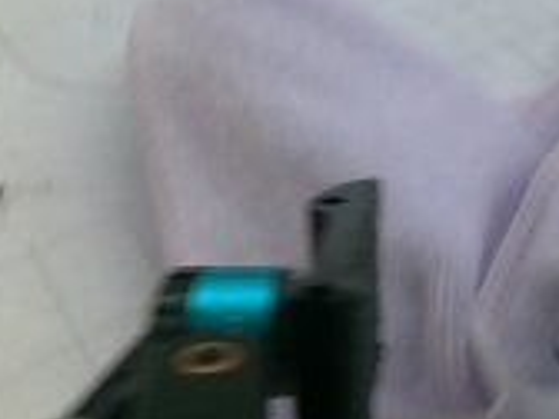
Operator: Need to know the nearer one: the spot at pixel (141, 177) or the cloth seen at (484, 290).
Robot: The cloth seen at (484, 290)
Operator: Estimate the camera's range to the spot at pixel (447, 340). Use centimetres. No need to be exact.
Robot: 13 cm
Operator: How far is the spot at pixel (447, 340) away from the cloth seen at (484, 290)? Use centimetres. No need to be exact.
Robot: 2 cm
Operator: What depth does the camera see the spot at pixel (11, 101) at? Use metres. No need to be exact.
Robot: 0.19 m
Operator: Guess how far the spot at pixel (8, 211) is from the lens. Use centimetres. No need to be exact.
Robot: 17 cm
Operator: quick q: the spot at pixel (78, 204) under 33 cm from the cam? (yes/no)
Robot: Yes
